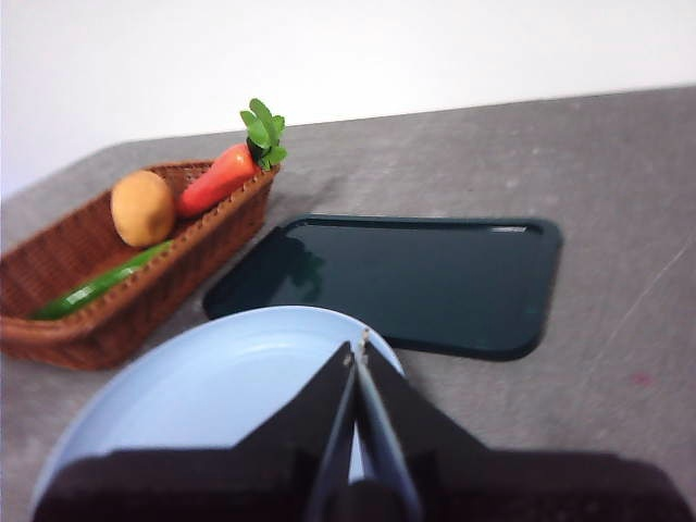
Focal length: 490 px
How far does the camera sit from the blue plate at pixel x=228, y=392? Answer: ~13 in
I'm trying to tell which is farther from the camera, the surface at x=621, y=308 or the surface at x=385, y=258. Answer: the surface at x=385, y=258
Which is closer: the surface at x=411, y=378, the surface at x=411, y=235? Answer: the surface at x=411, y=378
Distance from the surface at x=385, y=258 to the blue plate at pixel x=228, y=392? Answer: ~7 in
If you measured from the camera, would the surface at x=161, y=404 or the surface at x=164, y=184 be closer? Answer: the surface at x=161, y=404
